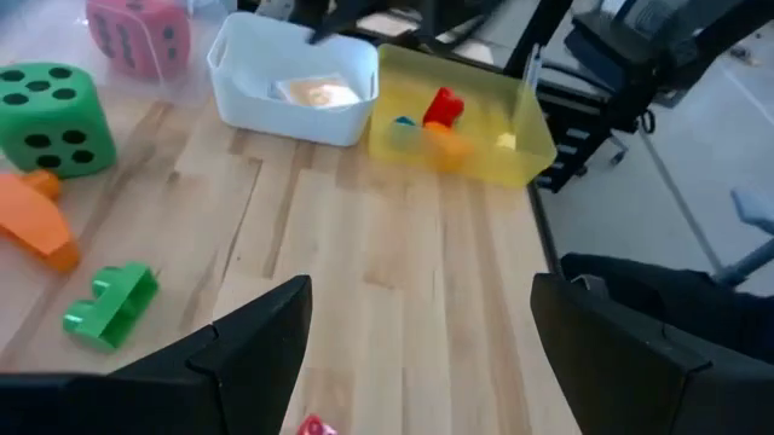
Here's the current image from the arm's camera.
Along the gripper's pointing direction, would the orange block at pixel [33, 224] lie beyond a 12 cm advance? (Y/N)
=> Y
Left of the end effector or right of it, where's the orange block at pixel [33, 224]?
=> left
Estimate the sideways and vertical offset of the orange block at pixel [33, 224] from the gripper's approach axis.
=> left 30.2 cm, then down 5.5 cm
